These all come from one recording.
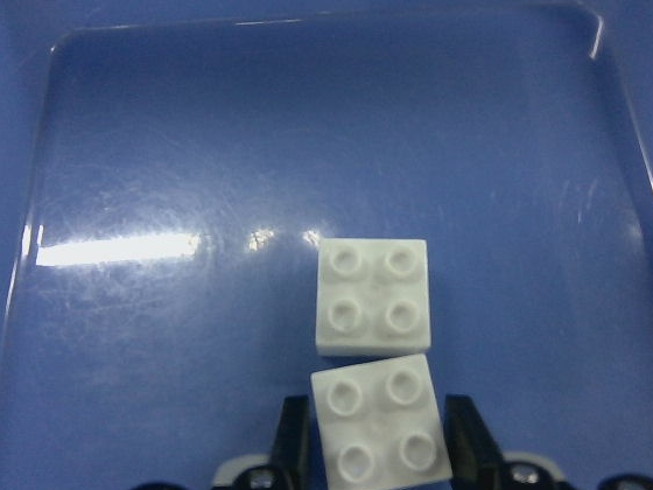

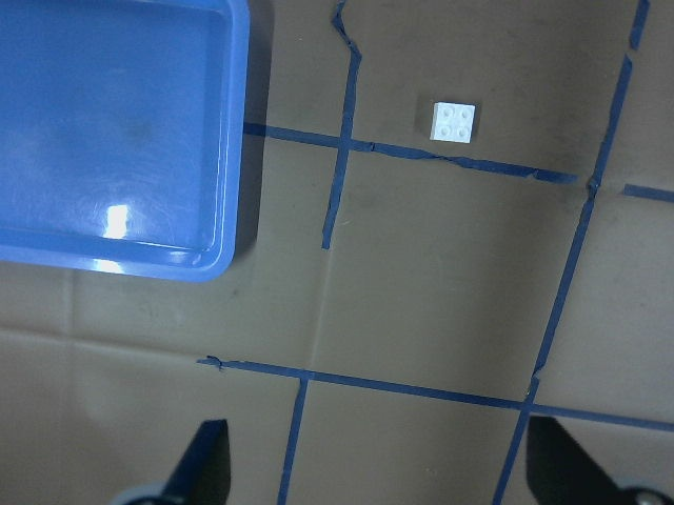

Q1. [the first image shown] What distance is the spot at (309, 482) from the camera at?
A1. I'd say 153 mm.

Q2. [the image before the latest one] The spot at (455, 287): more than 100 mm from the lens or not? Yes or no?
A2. Yes.

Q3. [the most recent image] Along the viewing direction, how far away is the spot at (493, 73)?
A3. 429 mm.

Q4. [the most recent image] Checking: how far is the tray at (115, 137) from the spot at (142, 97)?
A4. About 45 mm apart.

